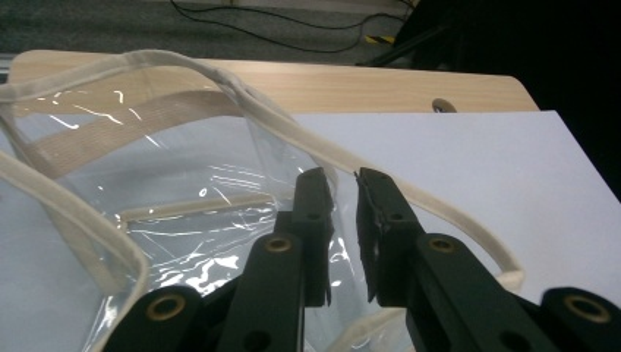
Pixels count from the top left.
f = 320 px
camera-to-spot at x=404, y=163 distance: 15.7 inches.
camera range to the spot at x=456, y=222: 7.7 inches.
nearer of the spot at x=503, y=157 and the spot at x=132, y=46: The spot at x=503, y=157.
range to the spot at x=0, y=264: 9.2 inches.
